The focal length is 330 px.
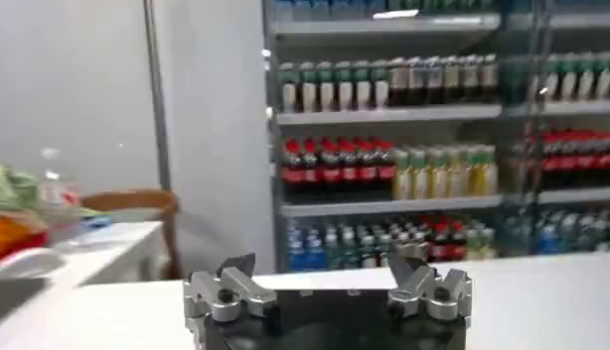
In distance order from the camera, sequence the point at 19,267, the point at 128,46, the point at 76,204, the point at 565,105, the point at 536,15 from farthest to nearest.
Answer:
1. the point at 128,46
2. the point at 565,105
3. the point at 536,15
4. the point at 76,204
5. the point at 19,267

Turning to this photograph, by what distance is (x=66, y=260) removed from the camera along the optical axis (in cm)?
67.0

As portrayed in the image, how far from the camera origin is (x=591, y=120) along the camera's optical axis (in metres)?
1.663

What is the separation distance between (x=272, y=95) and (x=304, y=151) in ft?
0.923

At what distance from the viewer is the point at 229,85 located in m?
1.763

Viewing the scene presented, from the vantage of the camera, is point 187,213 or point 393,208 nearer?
point 393,208

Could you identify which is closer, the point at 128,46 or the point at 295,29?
the point at 295,29

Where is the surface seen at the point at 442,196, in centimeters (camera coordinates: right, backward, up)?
(55.9, -132.9, -8.9)

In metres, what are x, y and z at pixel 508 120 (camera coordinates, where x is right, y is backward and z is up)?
(0.793, -1.276, 0.213)

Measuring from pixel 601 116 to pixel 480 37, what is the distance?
0.866m

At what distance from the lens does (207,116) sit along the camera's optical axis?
178.6 cm

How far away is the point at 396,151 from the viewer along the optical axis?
1334 millimetres

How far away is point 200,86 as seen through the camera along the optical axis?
176.4 centimetres

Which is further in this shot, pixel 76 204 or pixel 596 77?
pixel 596 77

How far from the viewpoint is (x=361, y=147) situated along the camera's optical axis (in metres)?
1.341

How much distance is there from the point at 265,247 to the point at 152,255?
1046mm

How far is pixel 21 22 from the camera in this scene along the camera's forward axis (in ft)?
5.565

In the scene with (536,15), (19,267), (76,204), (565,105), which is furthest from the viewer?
(565,105)

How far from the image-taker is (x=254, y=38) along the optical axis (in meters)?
1.730

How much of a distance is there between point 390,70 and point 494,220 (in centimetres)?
78.9

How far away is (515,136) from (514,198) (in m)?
0.243

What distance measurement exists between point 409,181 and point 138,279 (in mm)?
1007

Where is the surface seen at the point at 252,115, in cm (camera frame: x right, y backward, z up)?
(-28.3, -178.5, 32.3)
